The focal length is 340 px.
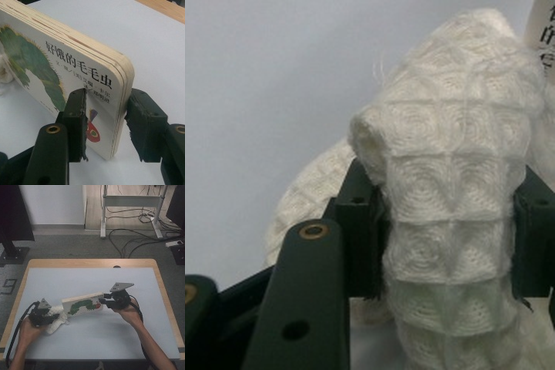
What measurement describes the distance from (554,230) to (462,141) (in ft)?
0.097

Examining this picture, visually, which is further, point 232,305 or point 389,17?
point 389,17

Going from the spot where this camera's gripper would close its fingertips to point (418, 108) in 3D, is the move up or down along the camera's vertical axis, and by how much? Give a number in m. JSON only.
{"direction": "up", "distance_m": 0.020}

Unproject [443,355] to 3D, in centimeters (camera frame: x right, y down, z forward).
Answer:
(1.8, 4.2, 8.1)

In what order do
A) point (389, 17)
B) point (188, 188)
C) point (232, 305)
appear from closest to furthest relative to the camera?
point (232, 305) < point (188, 188) < point (389, 17)

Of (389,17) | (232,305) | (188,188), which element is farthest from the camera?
(389,17)

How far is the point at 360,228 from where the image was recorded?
81 mm

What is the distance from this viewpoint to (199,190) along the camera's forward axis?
14.9cm

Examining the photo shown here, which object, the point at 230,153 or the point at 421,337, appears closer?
the point at 421,337

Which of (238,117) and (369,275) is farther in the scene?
(238,117)

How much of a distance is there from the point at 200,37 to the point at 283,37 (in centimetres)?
4.2

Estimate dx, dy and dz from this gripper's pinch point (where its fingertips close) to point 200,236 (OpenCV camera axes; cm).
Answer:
(-9.0, 1.8, 3.2)

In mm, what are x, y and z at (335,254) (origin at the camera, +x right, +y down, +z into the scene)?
(-7, 14, 70)

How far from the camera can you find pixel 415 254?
76mm

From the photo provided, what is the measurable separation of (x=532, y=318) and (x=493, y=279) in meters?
0.029

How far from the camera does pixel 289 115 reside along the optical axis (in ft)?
0.517

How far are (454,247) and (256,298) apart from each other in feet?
0.142

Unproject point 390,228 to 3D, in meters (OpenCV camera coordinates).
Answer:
(0.005, 0.011, 0.084)

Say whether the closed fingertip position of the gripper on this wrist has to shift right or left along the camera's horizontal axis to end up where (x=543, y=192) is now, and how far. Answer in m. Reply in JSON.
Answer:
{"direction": "right", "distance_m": 0.018}

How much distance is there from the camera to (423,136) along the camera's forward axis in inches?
2.97

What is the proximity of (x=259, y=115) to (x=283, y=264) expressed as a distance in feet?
0.356

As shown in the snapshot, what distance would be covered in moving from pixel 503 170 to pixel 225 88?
14.3 centimetres

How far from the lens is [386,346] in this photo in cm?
10.3

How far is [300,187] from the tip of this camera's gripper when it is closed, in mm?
47

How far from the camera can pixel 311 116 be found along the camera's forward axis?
15.5 cm

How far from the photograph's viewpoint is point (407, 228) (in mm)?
76

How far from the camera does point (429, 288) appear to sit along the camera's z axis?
76 mm
